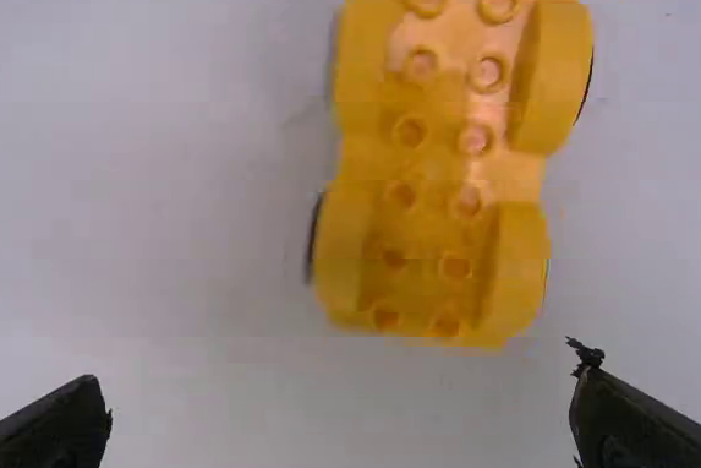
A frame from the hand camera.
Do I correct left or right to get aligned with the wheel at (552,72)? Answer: Confirmed: right.
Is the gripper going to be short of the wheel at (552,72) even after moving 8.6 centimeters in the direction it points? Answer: No.
